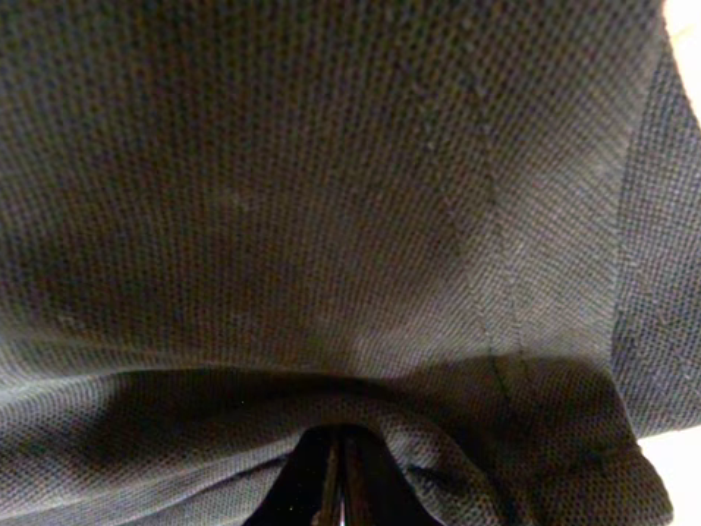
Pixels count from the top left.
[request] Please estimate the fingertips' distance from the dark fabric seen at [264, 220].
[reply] 54 mm
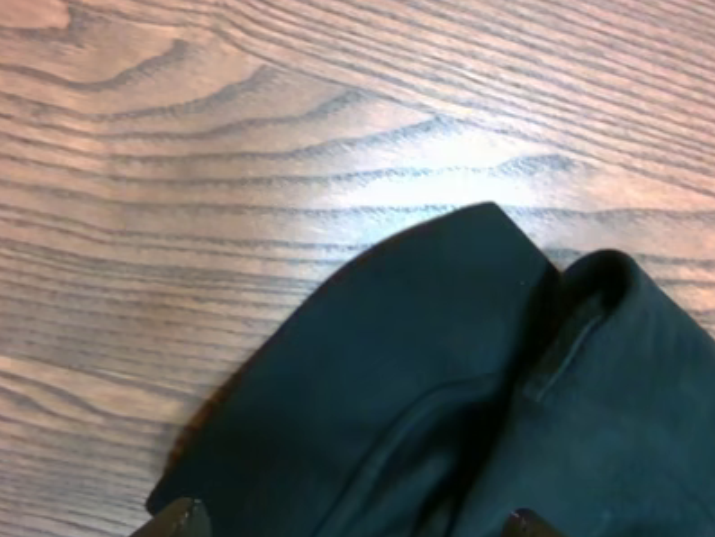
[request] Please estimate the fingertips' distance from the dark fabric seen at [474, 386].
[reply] 127 mm
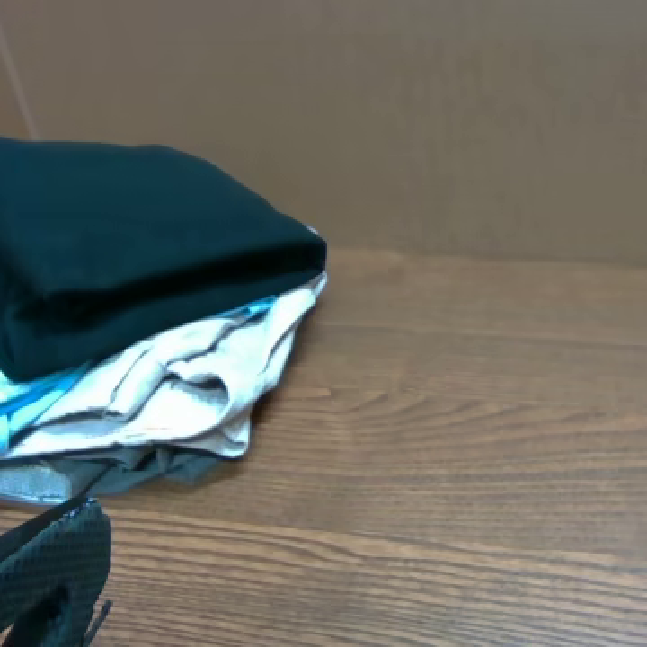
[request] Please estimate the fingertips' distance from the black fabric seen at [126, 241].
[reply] 294 mm
